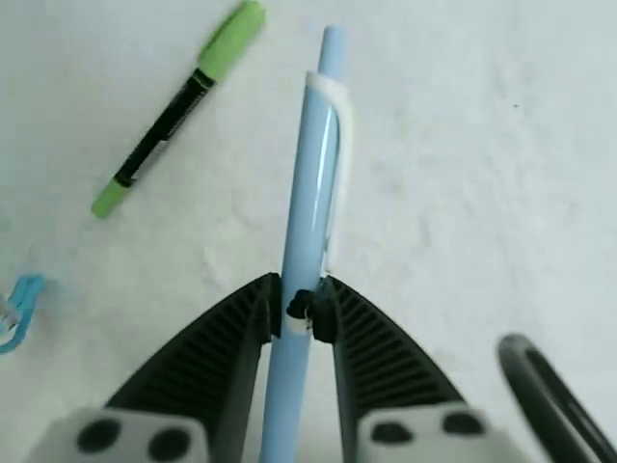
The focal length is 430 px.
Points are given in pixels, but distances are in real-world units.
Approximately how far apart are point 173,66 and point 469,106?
153 mm

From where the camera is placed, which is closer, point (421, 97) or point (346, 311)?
point (346, 311)

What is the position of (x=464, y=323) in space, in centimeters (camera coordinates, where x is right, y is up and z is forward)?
(8.5, -5.4, 25.5)

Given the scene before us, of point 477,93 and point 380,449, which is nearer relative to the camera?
point 380,449

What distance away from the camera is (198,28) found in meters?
0.219

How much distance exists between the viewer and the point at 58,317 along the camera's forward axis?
26.9cm

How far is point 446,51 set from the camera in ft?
0.705

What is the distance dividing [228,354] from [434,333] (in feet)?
0.605

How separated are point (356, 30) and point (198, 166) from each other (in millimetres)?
108

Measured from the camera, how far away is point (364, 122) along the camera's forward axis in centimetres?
22.7

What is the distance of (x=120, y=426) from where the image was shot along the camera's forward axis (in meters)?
0.075

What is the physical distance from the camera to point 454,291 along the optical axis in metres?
0.250

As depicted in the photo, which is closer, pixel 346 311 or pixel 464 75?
pixel 346 311

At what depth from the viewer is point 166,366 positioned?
0.310ft

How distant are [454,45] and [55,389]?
12.36 inches

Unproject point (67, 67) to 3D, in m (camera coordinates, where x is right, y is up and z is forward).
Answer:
(-0.132, 0.086, 0.228)

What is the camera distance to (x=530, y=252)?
0.242 m
